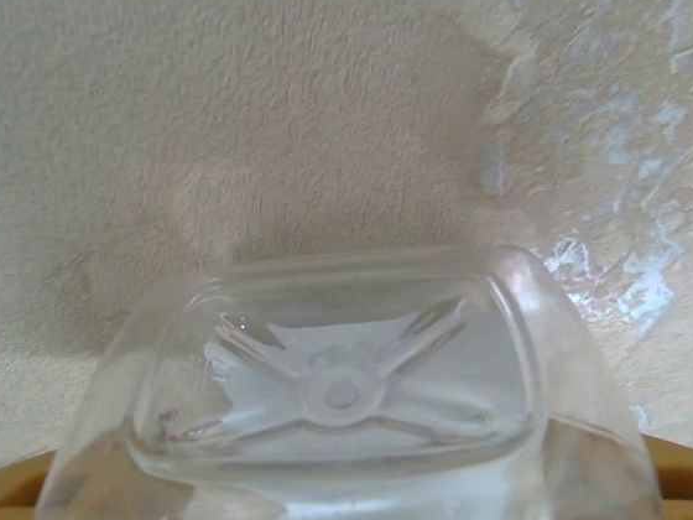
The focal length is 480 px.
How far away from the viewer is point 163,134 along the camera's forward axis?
82 mm

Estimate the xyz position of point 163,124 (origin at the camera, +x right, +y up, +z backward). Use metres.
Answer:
(-0.031, 0.023, -0.082)

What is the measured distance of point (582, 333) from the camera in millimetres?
113

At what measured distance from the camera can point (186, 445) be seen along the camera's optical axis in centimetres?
8.3

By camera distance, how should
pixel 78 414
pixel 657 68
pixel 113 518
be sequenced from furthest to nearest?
pixel 78 414 > pixel 657 68 > pixel 113 518

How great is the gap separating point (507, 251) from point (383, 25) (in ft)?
0.167

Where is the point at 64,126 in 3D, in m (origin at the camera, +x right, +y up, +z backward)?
(-0.047, 0.022, -0.080)

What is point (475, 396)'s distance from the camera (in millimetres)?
95

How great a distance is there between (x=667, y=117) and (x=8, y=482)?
4.92 inches

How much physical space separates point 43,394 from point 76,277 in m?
0.033

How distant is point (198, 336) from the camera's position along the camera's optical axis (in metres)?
0.097

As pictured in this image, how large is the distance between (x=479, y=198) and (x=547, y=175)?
0.014 m

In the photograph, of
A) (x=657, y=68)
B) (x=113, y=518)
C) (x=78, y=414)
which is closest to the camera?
(x=113, y=518)

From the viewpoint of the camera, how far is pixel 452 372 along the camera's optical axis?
0.097 meters

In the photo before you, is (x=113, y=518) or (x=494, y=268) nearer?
(x=113, y=518)

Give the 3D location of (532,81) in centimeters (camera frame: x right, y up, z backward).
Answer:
(3.3, 3.1, -8.3)

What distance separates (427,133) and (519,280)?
0.039m

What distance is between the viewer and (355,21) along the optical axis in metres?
0.076

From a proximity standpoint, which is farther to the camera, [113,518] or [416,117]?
[416,117]

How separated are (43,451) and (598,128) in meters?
0.142

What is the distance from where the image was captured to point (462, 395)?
3.72 inches

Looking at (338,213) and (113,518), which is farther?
(338,213)

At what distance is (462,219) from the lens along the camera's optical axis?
3.77 inches
